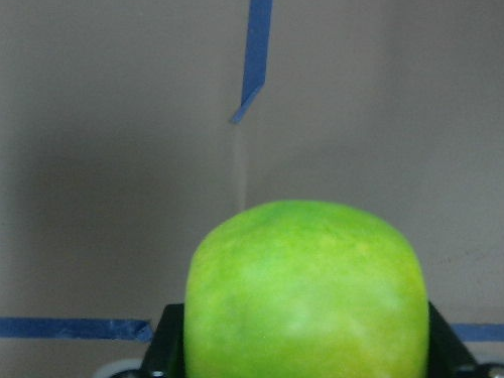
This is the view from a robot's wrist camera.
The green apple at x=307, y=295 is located 11 mm from the end effector's fingertips.
